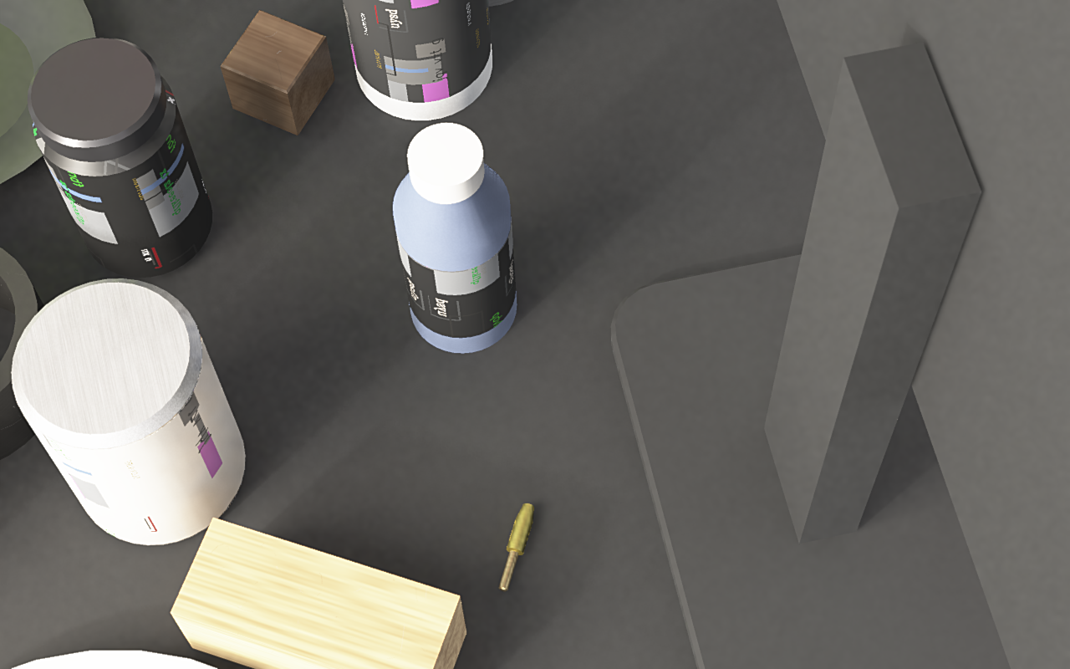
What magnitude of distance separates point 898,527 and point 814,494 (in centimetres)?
6.9

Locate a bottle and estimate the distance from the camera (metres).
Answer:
[456,242], 0.736 metres

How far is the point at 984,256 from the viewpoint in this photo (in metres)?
0.537

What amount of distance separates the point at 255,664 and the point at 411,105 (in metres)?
0.280

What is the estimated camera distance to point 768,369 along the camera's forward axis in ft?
2.623

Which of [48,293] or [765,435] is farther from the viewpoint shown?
[48,293]

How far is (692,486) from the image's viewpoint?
77.4cm

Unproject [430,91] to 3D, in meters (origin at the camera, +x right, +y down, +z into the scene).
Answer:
(-0.050, -0.115, 0.856)

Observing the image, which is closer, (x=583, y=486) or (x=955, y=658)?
(x=955, y=658)

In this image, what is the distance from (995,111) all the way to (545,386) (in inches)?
13.40

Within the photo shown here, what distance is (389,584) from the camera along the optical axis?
0.719m

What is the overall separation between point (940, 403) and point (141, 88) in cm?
35.6

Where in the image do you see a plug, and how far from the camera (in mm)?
[517,543], 767 mm

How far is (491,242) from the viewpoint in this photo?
74.4 centimetres

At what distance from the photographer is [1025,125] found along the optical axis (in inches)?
19.03

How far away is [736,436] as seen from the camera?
2.575 ft

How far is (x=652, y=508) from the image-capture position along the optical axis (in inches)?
30.74

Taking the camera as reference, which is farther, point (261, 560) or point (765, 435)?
point (765, 435)

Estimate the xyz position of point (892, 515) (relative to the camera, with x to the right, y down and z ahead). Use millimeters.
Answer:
(152, 77, 766)
